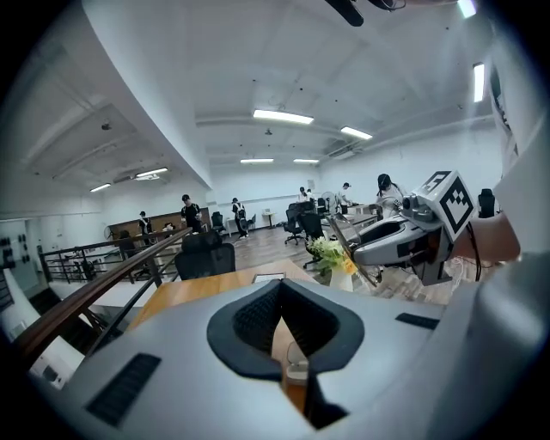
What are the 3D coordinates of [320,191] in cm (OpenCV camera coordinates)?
(238.3, -147.5, 675.8)

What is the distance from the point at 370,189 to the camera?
4.36 metres

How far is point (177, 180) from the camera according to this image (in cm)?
464.3

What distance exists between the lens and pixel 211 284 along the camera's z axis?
0.73 m

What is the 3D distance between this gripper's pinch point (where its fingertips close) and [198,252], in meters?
1.18

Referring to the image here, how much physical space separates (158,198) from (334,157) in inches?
309.83

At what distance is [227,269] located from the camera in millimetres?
1063

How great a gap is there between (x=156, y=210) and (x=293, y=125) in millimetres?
6271

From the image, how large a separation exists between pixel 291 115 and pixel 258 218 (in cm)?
459.6

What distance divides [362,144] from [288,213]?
3.97 m

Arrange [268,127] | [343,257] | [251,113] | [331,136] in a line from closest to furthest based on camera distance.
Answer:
[343,257] < [251,113] < [268,127] < [331,136]

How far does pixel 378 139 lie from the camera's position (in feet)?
11.13

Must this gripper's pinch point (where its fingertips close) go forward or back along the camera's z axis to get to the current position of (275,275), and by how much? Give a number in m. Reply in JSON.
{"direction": "forward", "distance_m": 0.682}

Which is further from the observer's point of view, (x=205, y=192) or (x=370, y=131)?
(x=205, y=192)

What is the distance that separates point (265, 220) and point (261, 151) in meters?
3.08

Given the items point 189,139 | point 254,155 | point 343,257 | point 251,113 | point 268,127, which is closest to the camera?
point 343,257

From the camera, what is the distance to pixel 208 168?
4419 mm

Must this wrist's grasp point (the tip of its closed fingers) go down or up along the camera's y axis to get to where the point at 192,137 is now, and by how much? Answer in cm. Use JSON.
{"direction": "up", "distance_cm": 177.0}

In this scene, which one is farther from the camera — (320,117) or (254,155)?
(254,155)

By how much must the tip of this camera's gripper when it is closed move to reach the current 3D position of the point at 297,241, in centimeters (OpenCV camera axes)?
(63.5, 65.4, 368.6)

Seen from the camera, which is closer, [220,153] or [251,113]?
[251,113]

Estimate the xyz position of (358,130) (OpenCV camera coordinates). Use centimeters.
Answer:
(217.1, -232.3, 268.1)

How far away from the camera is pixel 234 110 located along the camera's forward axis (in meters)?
2.53

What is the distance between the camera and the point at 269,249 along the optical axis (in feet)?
11.71

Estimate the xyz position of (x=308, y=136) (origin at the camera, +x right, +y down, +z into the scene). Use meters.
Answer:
(1.155, -2.986, 4.178)

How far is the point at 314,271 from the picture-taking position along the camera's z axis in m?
2.28

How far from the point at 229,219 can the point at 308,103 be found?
5060mm
